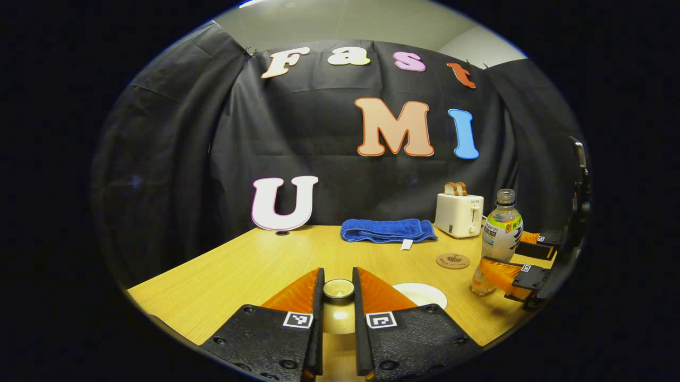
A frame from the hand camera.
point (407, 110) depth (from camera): 27.0 inches
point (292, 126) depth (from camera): 31.0 inches
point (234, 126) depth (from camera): 28.4 inches
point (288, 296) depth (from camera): 3.3 inches
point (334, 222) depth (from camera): 33.4 inches
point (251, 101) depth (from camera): 29.8 inches
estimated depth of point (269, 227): 25.8 inches
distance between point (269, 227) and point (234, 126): 25.4 inches
